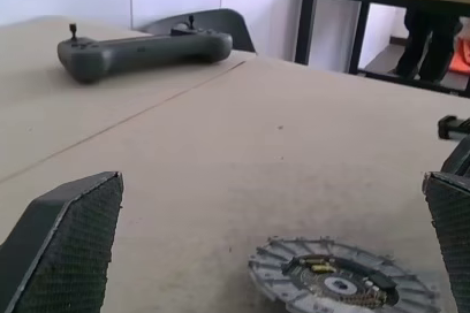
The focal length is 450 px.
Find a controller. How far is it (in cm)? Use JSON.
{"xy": [88, 60], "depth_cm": 45.1}
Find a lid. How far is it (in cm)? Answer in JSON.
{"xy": [332, 282], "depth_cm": 21.9}
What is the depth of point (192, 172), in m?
0.326
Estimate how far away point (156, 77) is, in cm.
51.1
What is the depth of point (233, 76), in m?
0.539
